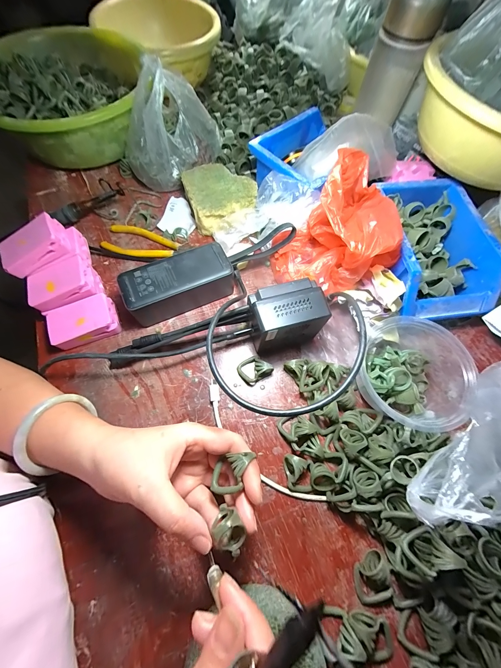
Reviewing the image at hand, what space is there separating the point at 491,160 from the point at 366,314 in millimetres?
216

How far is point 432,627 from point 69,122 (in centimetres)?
65.7

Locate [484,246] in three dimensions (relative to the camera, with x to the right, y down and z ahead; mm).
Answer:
(282, -106, 314)

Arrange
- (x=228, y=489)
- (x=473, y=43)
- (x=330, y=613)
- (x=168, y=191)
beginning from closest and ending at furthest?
1. (x=228, y=489)
2. (x=330, y=613)
3. (x=473, y=43)
4. (x=168, y=191)

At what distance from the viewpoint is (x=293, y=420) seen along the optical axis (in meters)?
0.291

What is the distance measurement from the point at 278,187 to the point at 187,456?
1.113ft

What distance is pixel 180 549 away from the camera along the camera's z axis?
243 mm

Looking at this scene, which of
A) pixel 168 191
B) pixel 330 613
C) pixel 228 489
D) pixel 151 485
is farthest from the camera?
pixel 168 191

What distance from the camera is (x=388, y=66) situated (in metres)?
0.360

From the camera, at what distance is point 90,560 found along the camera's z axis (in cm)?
23.8

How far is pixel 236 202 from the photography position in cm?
37.4

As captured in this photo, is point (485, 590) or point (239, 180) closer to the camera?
point (485, 590)

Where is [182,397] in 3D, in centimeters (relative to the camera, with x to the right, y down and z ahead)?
(-7.8, 7.2, 29.7)

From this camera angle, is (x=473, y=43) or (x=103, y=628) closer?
(x=103, y=628)

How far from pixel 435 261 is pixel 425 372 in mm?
166

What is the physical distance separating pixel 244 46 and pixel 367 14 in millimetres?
235

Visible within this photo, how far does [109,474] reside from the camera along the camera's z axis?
0.186m

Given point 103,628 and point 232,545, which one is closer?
point 232,545

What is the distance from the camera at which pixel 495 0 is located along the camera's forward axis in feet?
0.833

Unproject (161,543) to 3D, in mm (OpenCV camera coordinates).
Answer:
(-84, 198, 244)

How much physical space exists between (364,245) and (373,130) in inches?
7.00

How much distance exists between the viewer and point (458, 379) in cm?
26.7

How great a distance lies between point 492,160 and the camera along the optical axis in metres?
0.288
